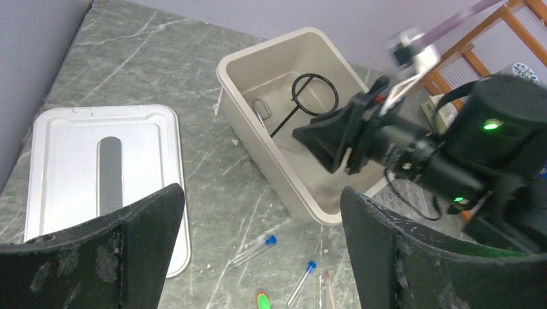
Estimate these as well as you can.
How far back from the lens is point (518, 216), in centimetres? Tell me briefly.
The camera is separated from point (518, 216) by 22.3 centimetres.
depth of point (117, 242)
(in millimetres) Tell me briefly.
Looking through the camera, point (117, 242) is about 85 millimetres away.
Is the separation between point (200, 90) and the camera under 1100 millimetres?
yes
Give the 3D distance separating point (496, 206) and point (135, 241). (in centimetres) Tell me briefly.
Point (496, 206) and point (135, 241) sit about 26.7 centimetres from each other.
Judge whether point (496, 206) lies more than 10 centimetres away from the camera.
yes
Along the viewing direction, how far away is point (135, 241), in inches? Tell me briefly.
Point (135, 241) appears at a camera distance of 3.8 inches.
